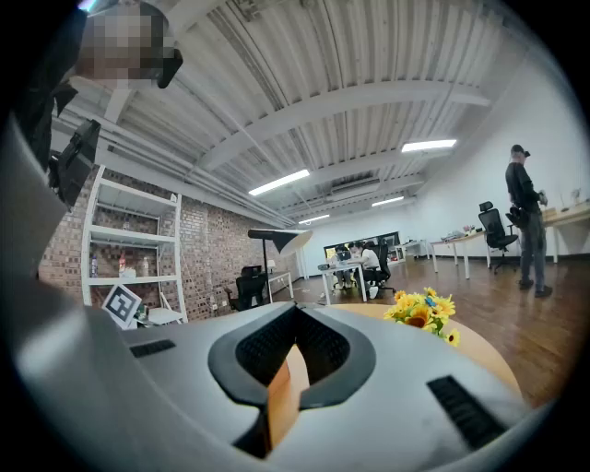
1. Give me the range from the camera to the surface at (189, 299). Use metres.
approx. 1.727 metres
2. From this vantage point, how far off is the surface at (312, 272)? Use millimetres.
approx. 5374 millimetres
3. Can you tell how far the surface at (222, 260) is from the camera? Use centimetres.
approx. 258.8 centimetres
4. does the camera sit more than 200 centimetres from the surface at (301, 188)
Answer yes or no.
yes
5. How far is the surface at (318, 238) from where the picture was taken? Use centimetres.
approx. 535.7 centimetres
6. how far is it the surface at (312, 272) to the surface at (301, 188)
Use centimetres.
approx. 330.3 centimetres
